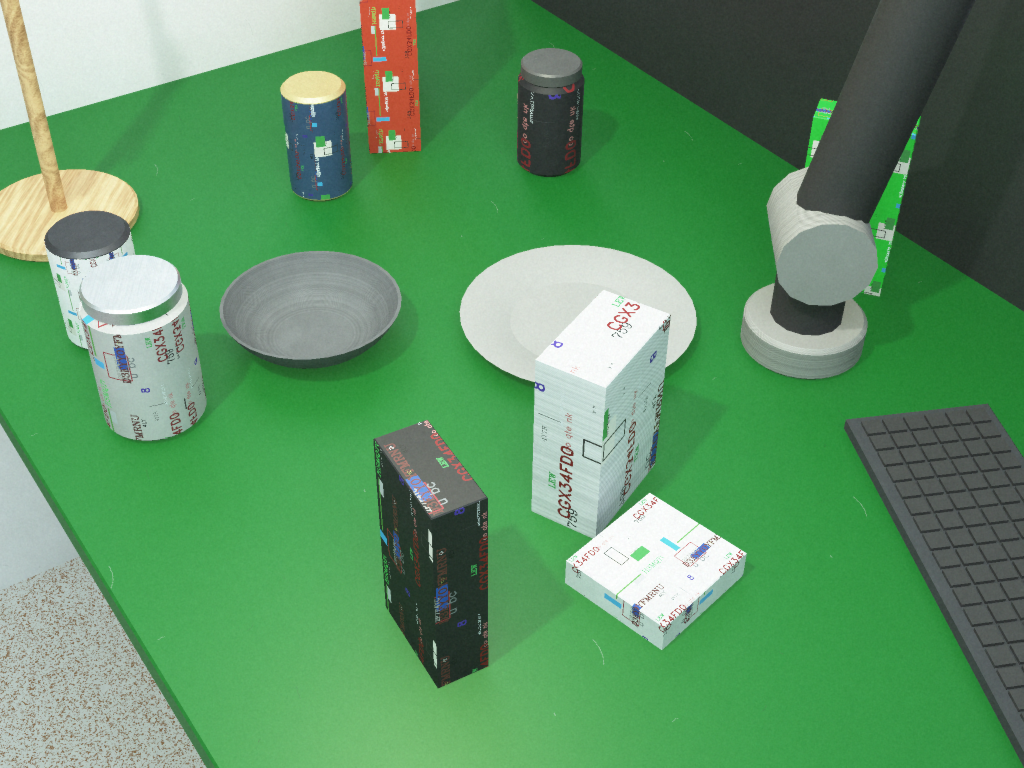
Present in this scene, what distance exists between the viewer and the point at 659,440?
117.8 cm

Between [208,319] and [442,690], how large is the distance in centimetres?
48.9

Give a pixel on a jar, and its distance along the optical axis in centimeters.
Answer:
(550, 112), 144.2 centimeters

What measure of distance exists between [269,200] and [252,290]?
0.656ft

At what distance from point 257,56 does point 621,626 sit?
38.73 inches

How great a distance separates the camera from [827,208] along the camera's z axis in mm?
1152

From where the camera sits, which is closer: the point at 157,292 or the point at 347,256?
the point at 157,292

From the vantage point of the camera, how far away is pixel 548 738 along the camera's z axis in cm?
94.6

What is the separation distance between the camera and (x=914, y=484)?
1116 mm

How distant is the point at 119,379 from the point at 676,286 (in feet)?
1.72

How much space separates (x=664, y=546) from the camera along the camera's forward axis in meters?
1.05

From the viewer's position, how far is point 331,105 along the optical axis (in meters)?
1.39

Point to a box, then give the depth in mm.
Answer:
[433, 551], 885 mm

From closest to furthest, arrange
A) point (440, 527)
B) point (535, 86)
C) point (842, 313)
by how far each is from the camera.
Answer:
point (440, 527), point (842, 313), point (535, 86)

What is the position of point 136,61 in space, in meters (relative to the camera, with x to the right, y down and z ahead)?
(-0.440, -0.378, 1.617)

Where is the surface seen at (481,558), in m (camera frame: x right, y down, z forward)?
(-0.020, 0.116, 0.915)

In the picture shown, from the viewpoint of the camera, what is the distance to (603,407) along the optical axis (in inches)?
39.32

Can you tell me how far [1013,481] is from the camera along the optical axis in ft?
3.67

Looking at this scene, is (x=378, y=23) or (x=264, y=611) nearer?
(x=264, y=611)
